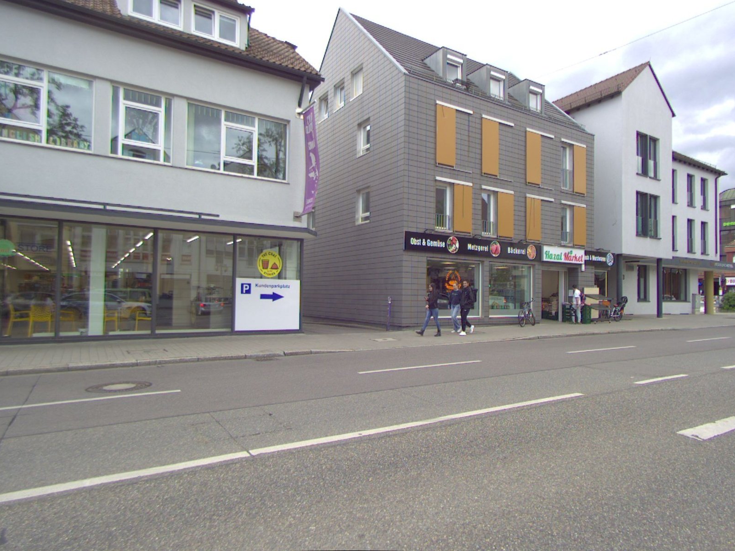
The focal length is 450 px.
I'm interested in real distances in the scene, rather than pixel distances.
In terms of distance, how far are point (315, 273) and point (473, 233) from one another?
7978 mm

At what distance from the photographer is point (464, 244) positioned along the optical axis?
17789mm

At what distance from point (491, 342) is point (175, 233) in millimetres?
10897

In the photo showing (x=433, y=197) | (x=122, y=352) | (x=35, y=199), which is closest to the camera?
(x=122, y=352)

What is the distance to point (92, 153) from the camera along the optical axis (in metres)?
11.3

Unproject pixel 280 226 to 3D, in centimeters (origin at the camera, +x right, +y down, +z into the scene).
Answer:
(-248, -135, 1287)

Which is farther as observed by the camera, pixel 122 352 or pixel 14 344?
pixel 14 344

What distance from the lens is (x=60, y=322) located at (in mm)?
10976

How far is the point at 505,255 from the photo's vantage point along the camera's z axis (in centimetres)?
1934

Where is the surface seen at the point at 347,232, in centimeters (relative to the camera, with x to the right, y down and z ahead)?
(-85, -178, 1948)

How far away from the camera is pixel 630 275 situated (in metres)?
29.6

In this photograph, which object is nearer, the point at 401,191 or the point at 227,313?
the point at 227,313

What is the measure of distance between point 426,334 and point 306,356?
5530 millimetres

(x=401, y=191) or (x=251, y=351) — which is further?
(x=401, y=191)

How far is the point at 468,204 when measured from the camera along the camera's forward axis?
1809 cm

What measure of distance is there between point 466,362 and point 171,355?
19.4 ft

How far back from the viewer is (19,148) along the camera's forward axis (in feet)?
34.5

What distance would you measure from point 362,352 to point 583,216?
16748mm

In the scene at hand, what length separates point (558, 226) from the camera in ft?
77.3

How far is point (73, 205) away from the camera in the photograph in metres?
10.1

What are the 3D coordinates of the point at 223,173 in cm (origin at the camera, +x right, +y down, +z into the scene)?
(-422, -286, 1314)

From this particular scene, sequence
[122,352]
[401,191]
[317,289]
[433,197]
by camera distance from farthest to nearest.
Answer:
[317,289] → [433,197] → [401,191] → [122,352]

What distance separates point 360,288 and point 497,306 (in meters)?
5.95
